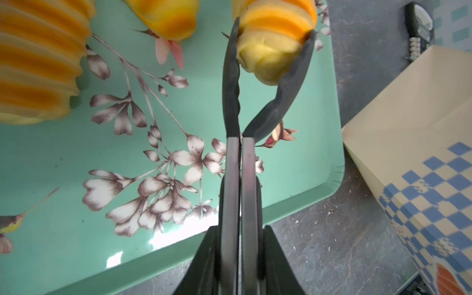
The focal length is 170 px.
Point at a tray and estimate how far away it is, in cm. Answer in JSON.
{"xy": [294, 179], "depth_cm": 23.9}
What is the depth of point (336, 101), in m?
0.26
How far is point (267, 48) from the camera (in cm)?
10.3
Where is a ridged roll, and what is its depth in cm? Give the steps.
Position in the image: (276, 33)
Edges: (237, 43), (304, 43)
Span in the image = 304 - 237 = 67 px
Physical span ~ 4.3 cm
Depth = focal length * physical span / span in the image = 170 * 4.3 / 67 = 10.9 cm
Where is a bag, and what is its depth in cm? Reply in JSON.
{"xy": [408, 115], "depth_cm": 21.3}
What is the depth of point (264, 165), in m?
0.22
